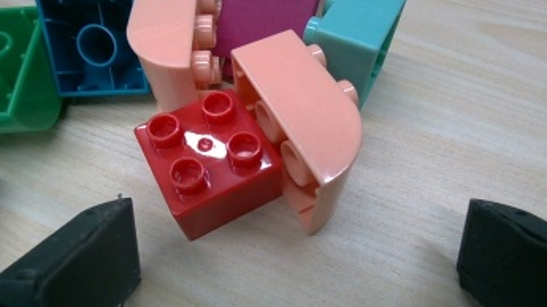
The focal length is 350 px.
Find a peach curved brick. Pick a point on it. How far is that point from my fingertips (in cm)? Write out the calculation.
Where the fingertips would meet: pixel (293, 208), depth ≈ 11.2 cm
Peach curved brick: pixel (172, 24), depth ≈ 9.9 cm
Forward = object depth - fingertip depth = 9.9 - 11.2 = -1.3 cm
Right of the fingertips ≈ -3.6 cm
Down from the fingertips ≈ -5.4 cm
Straight-line distance = √(forward² + right² + down²) = √((-1.3)² + (-3.6)² + (-5.4)²) = 6.6 cm
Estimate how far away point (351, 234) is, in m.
0.10
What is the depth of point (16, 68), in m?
0.11
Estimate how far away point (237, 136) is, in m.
0.09
